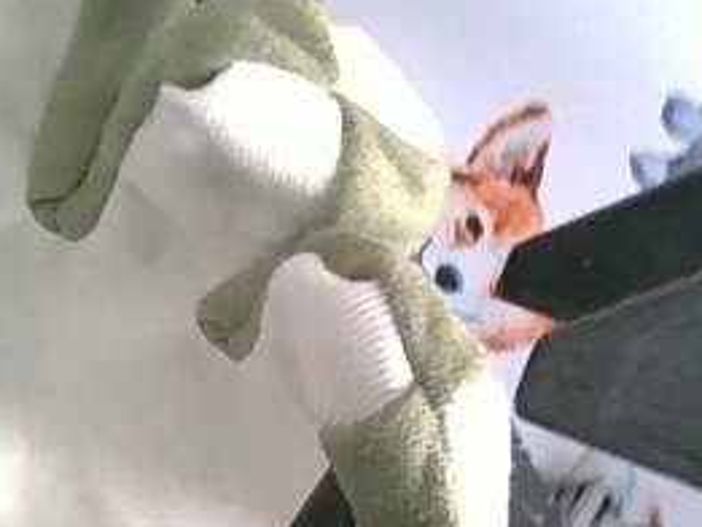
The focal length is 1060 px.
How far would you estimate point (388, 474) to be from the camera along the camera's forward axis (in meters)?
0.089

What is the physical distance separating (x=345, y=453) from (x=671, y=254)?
145 millimetres

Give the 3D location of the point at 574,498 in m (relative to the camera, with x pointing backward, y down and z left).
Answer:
(-0.674, 0.154, -0.146)

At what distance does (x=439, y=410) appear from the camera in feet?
0.293

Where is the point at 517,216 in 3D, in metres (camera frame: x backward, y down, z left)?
(-0.680, -0.029, -0.108)

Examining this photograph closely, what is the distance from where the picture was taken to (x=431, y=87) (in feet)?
2.237

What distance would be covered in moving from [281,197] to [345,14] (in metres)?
0.607

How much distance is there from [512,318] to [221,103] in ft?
1.989

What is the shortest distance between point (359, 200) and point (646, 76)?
54.2 cm

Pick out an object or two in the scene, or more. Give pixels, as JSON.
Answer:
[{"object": "held glove", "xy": [73, 313]}]

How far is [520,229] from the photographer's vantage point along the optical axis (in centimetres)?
68.1

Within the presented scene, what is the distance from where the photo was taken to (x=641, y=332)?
13.7 cm

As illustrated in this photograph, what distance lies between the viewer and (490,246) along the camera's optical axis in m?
0.696

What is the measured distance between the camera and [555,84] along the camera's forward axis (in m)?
0.642

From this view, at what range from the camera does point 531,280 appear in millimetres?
223
